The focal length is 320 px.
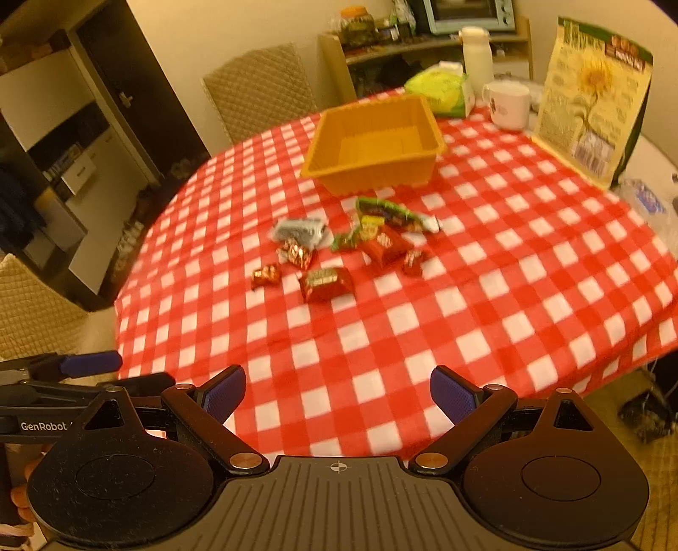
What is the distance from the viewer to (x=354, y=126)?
60.2 cm

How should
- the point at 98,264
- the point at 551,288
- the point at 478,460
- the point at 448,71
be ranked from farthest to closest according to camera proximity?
the point at 98,264 → the point at 448,71 → the point at 551,288 → the point at 478,460

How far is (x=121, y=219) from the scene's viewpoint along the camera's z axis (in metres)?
2.251

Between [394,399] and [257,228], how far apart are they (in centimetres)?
35.0

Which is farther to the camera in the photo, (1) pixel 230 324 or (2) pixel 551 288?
(1) pixel 230 324

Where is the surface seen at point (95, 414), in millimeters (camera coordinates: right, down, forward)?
(-66, 33, 61)

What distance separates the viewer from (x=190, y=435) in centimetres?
6.7

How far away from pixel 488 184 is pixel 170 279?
54.2 cm

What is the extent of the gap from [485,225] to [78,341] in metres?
1.461

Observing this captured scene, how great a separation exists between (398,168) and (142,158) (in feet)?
10.779

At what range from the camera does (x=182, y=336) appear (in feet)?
1.350

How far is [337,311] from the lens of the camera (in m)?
0.362

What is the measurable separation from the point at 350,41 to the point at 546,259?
1.326 m

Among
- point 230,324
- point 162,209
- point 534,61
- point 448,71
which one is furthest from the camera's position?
point 162,209

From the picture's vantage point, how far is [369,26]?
3.307ft

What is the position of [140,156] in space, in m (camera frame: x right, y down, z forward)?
(-2.066, -1.421, 2.586)

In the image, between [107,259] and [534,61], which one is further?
[107,259]

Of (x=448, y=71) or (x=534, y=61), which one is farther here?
(x=534, y=61)

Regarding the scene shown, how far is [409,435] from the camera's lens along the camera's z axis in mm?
262

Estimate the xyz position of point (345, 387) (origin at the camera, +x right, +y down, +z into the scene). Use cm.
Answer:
(0.5, 9.4, 30.7)

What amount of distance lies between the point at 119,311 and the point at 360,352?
0.476 m

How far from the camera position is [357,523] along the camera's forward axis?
0.135 ft

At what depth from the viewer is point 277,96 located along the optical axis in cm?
117.0
